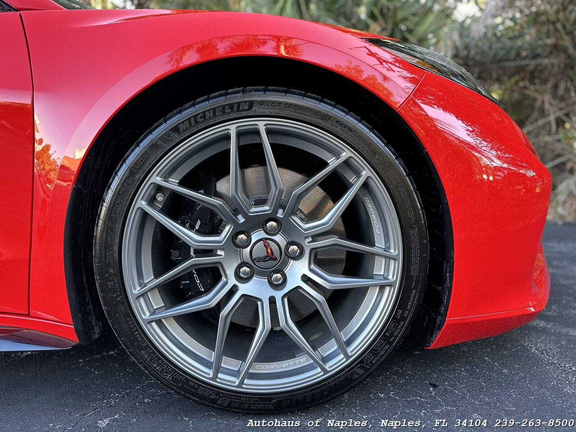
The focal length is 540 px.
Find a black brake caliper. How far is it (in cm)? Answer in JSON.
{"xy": [203, 227], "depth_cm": 115.5}
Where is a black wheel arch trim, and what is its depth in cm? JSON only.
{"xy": [100, 160], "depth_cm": 107.9}
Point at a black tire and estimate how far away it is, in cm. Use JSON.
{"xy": [183, 132], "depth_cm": 104.8}
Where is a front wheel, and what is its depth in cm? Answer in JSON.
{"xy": [259, 250], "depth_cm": 108.1}
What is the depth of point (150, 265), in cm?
111.1
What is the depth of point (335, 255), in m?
1.22
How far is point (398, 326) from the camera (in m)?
1.10
